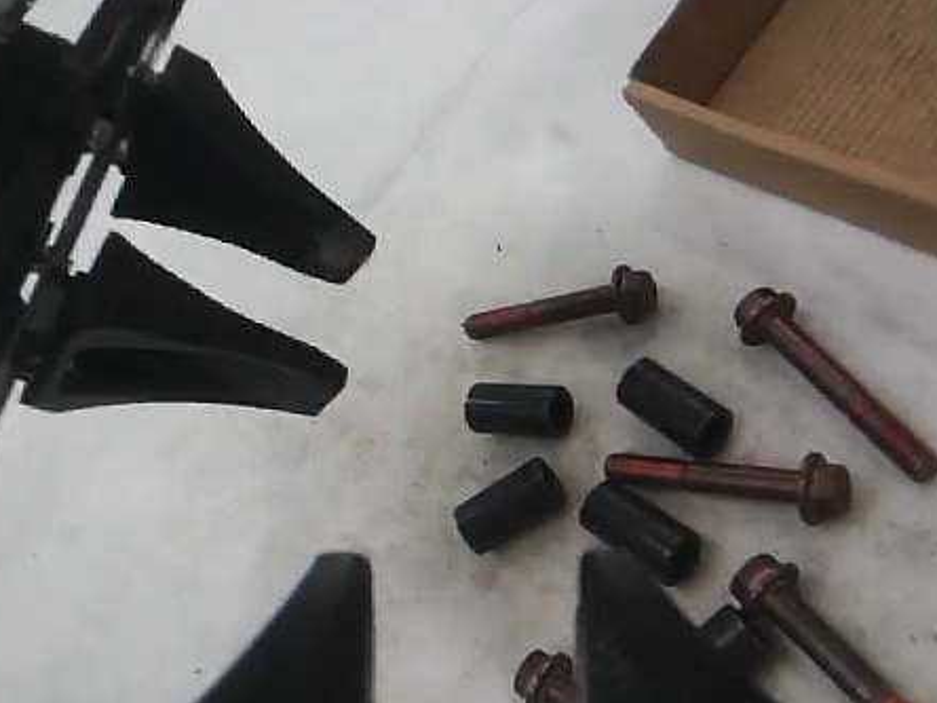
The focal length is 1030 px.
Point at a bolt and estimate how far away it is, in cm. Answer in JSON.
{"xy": [767, 311], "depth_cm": 31.4}
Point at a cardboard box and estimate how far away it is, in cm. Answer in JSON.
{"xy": [908, 55], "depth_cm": 34.2}
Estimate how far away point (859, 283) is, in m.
0.318
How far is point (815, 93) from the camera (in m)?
0.353
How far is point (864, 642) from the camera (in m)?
0.274
